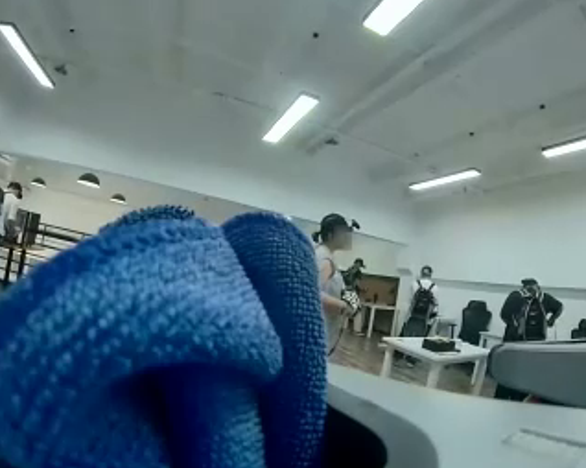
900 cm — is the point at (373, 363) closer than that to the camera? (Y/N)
Y
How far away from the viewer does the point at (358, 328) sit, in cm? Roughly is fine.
Approximately 633 cm.
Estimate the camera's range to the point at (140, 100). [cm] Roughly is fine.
390 cm.
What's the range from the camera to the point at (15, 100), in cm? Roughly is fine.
Around 284 cm.
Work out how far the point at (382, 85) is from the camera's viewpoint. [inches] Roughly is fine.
The point at (382, 85) sits about 124 in away.
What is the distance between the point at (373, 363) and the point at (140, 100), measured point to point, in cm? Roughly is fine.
Somewhere around 569 cm.
